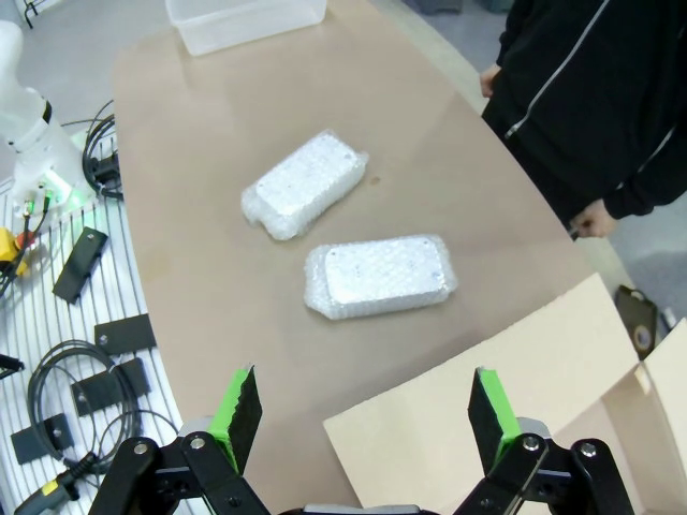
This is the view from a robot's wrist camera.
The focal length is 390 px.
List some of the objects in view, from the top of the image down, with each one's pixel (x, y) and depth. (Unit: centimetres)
- coiled black cable: [99, 129], 70.8 cm
- bubble-wrapped white box: [287, 200], 47.2 cm
- black rectangular plate: [78, 266], 61.7 cm
- bubble-wrapped white box: [344, 281], 43.2 cm
- black rectangular plate: [129, 335], 57.7 cm
- open cardboard box: [572, 366], 34.3 cm
- black rectangular plate: [101, 390], 53.6 cm
- coiled black cable: [131, 426], 51.9 cm
- black rectangular plate: [31, 449], 47.4 cm

